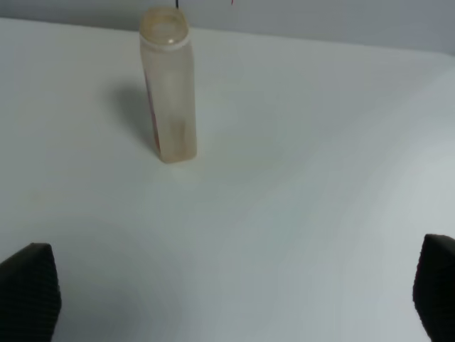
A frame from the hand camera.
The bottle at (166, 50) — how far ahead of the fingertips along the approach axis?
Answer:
10.0 in
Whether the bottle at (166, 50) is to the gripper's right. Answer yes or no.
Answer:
no
